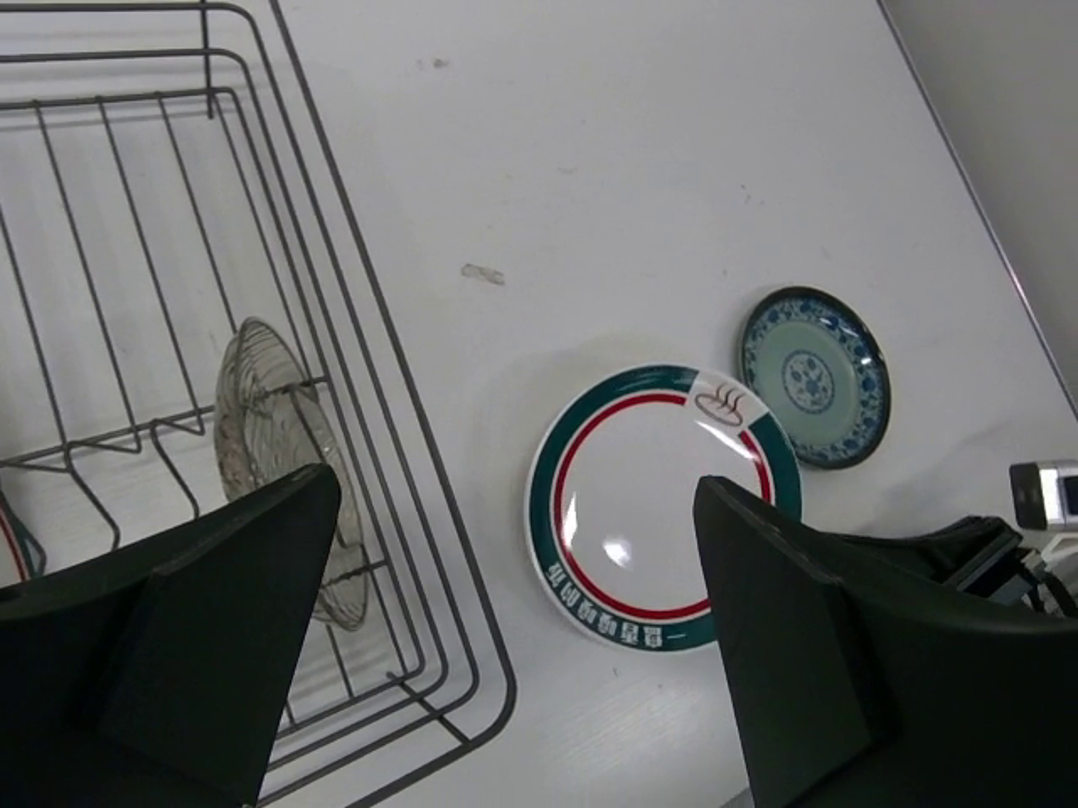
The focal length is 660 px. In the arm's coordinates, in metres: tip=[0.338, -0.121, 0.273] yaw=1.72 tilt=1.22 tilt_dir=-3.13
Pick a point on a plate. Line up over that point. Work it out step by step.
Plate: at (619, 463)
Where the gripper would land: (366, 565)
Gap right in the picture ≈ 0.163 m
Gap up in the picture ≈ 0.075 m
Picture right, in the arm's axes = (cos(yaw), sin(yaw)) = (cos(1.72), sin(1.72)) = (-0.149, 0.989)
Picture up, in the arm's axes = (-sin(yaw), cos(yaw)) = (-0.989, -0.149)
Move = gap right × picture right + gap up × picture up = 0.163 × (-0.149, 0.989) + 0.075 × (-0.989, -0.149) = (-0.098, 0.150) m
Goal = tip + move = (0.338, -0.121) + (-0.098, 0.150) = (0.240, 0.029) m
Distance to move = √((-0.098)² + 0.150²) = 0.179 m
Already lined up (within 0.02 m)? 0.179 ≥ 0.02, so no
